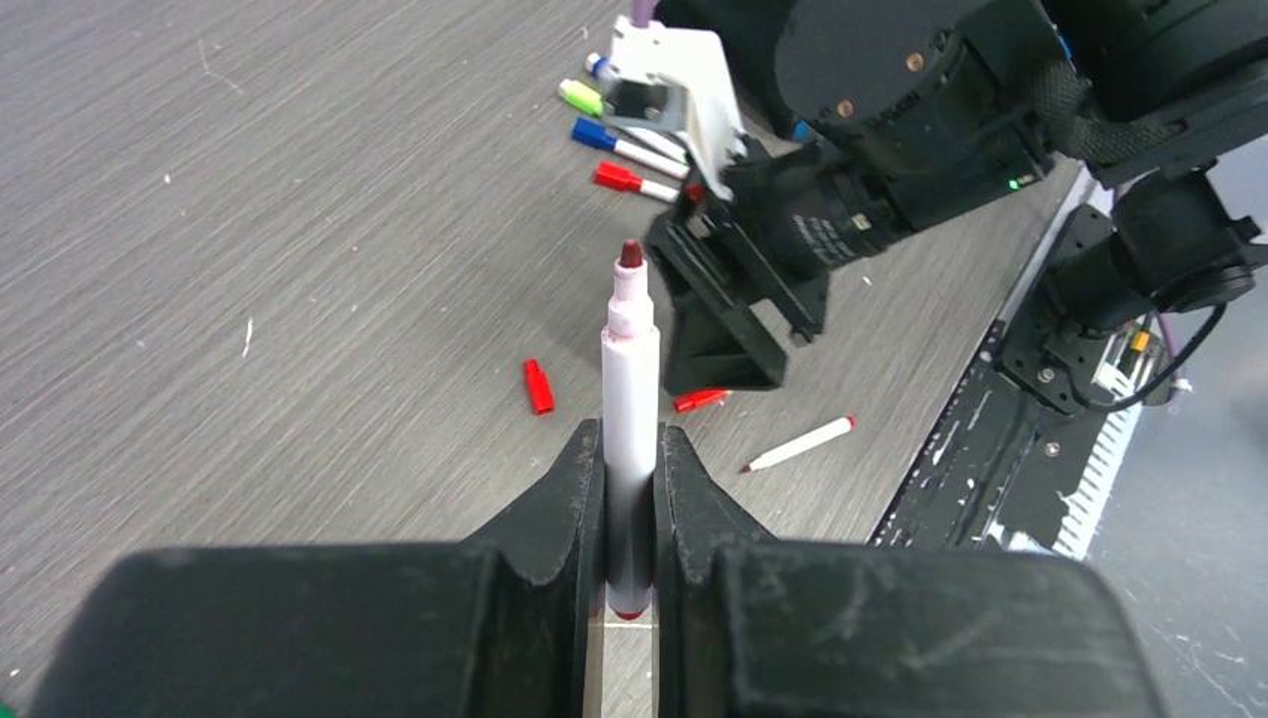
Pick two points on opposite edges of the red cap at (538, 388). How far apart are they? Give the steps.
Real span ≈ 3.6 cm
Endpoints: (531, 359), (545, 414)
Span in the image = √((545 - 531)² + (414 - 359)²) = 57 px
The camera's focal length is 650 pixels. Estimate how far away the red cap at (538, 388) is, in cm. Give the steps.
Depth = focal length · real span / span in the image = 650 · 3.6 / 57 = 41.1 cm
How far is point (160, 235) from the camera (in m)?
0.39
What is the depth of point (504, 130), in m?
0.47
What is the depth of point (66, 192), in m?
0.39
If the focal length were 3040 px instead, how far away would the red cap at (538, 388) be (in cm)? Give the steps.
Depth = focal length · real span / span in the image = 3040 · 3.6 / 57 = 192.0 cm
